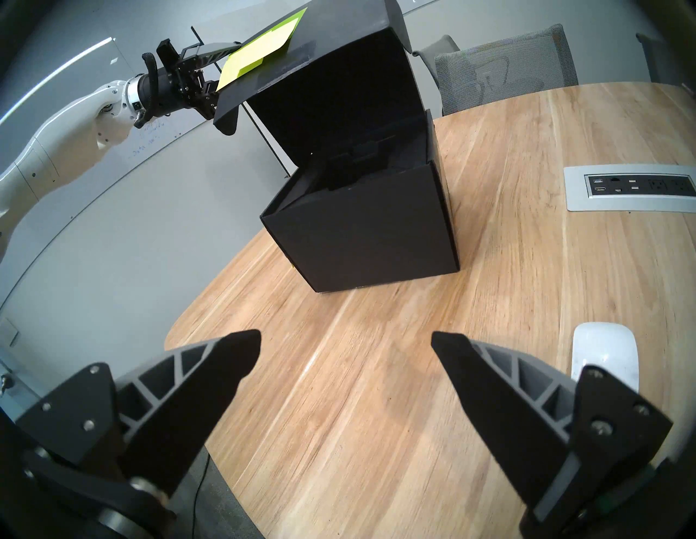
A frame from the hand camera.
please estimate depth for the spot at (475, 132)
Depth: 61.8 cm.
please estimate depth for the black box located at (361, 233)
Depth: 32.1 cm.
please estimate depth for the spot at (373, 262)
Depth: 35.3 cm.
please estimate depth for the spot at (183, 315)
Depth: 66.1 cm.
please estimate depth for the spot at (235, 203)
Depth: 200.1 cm.
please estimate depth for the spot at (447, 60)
Depth: 80.5 cm.
